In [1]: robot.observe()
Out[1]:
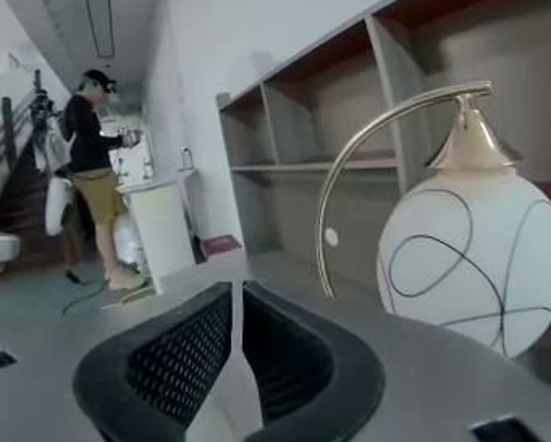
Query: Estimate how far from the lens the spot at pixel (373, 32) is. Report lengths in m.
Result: Around 0.3 meters.
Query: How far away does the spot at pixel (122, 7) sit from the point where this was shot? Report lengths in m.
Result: Maybe 1.6 meters.
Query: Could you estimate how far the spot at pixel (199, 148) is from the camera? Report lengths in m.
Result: I'd estimate 1.5 meters.
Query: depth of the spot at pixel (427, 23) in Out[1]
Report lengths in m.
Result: Roughly 0.3 meters.
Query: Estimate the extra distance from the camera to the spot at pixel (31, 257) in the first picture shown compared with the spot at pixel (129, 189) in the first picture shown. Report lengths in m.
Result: Around 0.9 meters deeper.
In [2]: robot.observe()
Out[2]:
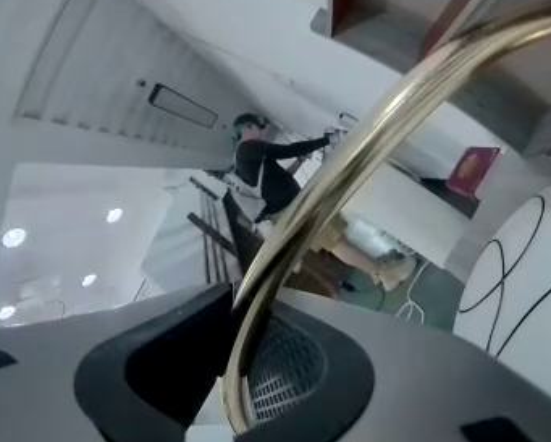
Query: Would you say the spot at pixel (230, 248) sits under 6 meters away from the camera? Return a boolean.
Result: true
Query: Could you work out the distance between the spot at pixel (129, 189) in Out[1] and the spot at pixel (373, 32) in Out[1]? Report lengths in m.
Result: I'd say 1.4 meters.
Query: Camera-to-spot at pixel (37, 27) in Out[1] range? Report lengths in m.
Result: Its depth is about 1.2 meters.
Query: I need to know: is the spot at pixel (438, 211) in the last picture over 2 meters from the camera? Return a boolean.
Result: false
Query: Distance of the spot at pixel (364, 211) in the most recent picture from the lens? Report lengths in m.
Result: I'd estimate 1.2 meters.
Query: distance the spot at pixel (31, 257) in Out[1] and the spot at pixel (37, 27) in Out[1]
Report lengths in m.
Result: My estimate is 2.7 meters.
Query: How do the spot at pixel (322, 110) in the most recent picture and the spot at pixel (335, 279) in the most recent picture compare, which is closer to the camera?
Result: the spot at pixel (322, 110) in the most recent picture
